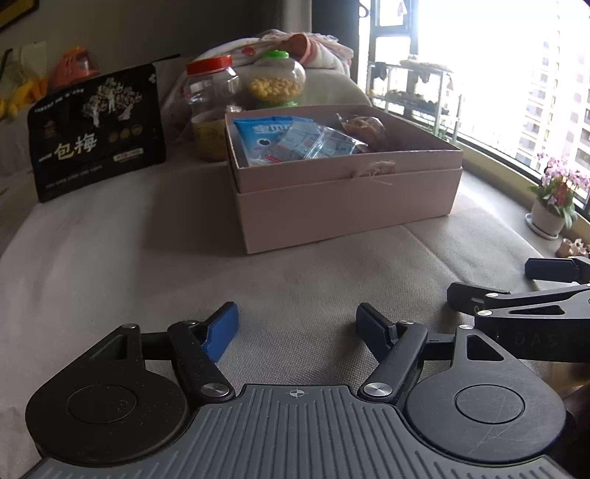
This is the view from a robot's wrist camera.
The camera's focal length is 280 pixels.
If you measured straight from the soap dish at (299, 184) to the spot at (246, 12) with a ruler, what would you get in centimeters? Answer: Not visible.
Calculate the distance from the brown wrapped pastry at (363, 127) to the spot at (468, 53). Answer in centimeters. Answer: 245.5
Locate the open pink box with one point. Answer: (346, 199)
distance from camera to the red-lidded jar in centimeters? Answer: 31.4
